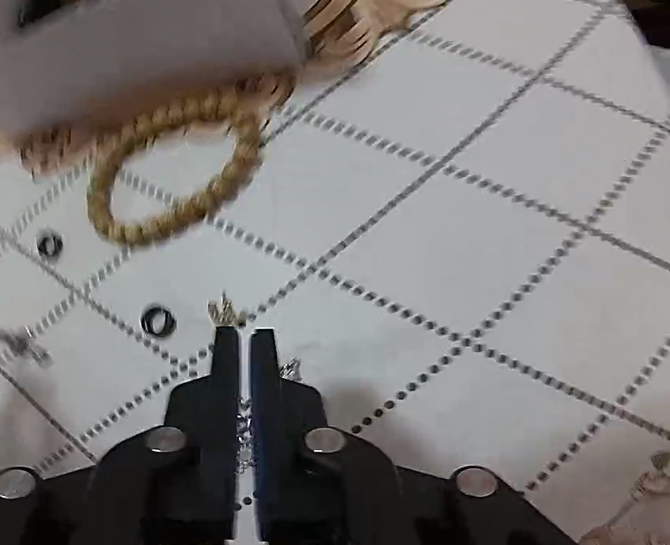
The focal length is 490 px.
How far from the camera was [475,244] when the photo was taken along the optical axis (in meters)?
0.176

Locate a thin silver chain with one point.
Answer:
[244,433]

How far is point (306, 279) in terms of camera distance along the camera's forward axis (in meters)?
0.183

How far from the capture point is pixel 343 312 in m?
0.178

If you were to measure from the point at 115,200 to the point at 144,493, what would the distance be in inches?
6.76

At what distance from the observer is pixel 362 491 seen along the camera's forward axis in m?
0.071

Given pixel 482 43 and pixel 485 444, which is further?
pixel 482 43

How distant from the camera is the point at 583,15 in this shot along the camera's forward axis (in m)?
0.189

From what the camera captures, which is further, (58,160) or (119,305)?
(58,160)

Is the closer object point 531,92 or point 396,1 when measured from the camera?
point 531,92

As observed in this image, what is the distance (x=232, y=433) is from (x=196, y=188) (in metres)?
0.138

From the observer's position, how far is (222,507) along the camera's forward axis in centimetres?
7.2

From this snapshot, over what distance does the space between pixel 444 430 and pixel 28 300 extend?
0.193 meters

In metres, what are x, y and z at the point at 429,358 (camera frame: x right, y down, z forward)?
(0.034, 0.030, 0.169)

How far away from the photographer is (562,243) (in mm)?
170

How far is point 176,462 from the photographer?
0.076 meters

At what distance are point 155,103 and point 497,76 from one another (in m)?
0.160

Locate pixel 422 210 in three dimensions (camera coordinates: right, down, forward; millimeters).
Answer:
(34, -23, 182)
